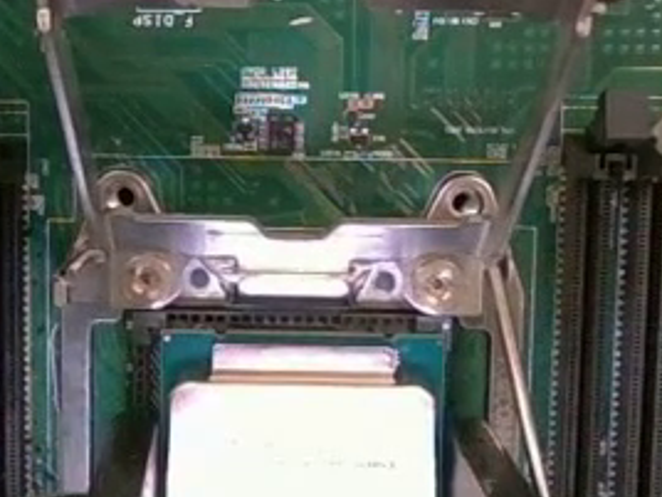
(1) Distance of the spot at (16, 315) from the lens? Use a full sentence.
Solution: Judging by eye, the spot at (16, 315) is 0.159 m from the camera.
(2) The spot at (487, 453) is how far from the camera? Use a full sentence.
Solution: The range from the camera to the spot at (487, 453) is 0.141 m.
(3) Give me the depth of the spot at (127, 253). Use a full sentence.
Solution: From the lens, the spot at (127, 253) is about 0.156 m away.
(4) What distance separates the spot at (431, 60) from the camera? Use a full sentence.
Solution: The depth at the spot at (431, 60) is 0.160 m.
(5) Could you estimate how far the spot at (347, 25) is from the camera? Use a full sentence.
Solution: The distance between the lens and the spot at (347, 25) is 0.158 m.
(6) Tell me the distance from the viewpoint to the spot at (524, 77). Use a full sentence.
Solution: Looking through the camera, the spot at (524, 77) is about 0.161 m away.
